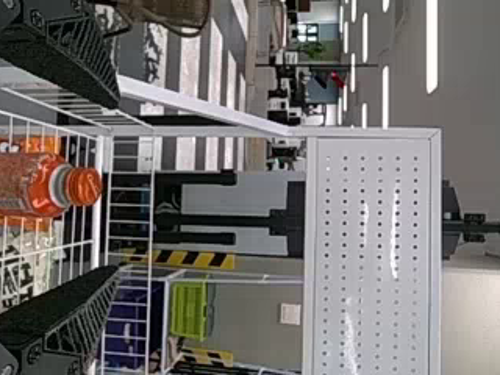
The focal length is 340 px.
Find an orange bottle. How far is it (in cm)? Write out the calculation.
Location: (22, 183)
Endpoints: (35, 153), (35, 216)
Apparent size = 216 - 153 = 63 px
Real size ~ 6.0 cm
Distance from the camera = focal length * real size / apparent size = 340 * 6.0 / 63 = 32.4 cm
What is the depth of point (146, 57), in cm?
254.2
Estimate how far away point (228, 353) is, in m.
2.102
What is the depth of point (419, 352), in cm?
48.4
